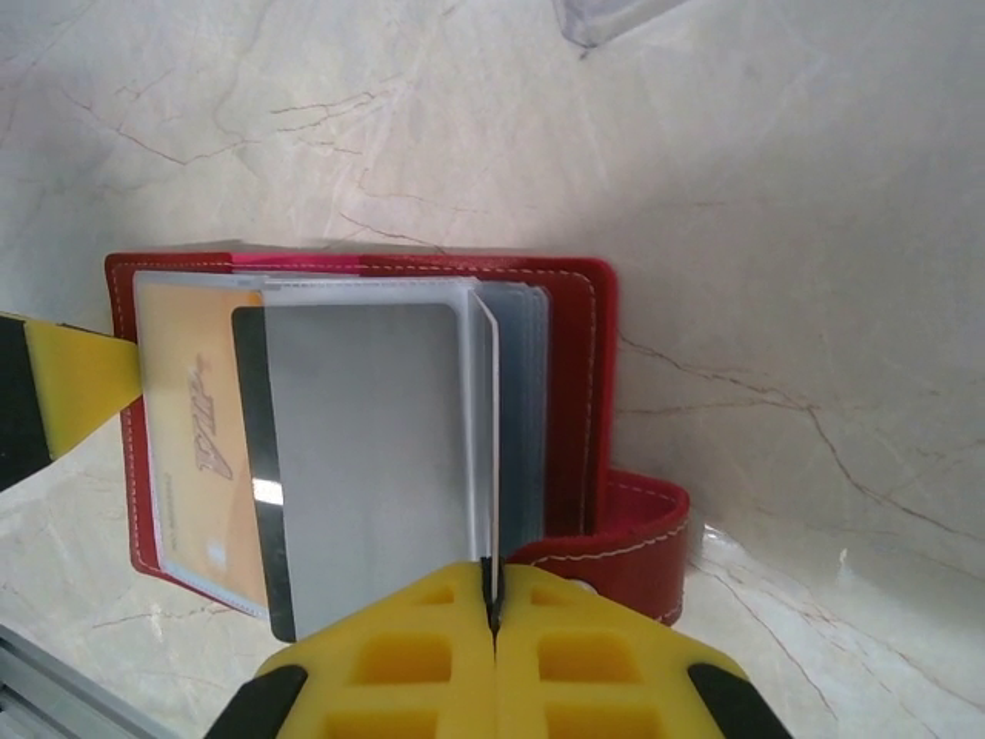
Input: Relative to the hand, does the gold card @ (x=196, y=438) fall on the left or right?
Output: Left!
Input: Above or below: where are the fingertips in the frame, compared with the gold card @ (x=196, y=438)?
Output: In the frame, the fingertips are below the gold card @ (x=196, y=438).
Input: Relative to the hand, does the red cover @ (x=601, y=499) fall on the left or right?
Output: Right!
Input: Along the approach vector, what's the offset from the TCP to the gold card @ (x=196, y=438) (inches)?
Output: 2.9 in more.
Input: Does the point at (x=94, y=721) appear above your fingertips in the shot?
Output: No.
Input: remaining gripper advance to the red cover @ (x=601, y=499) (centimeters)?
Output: 2.8 cm.
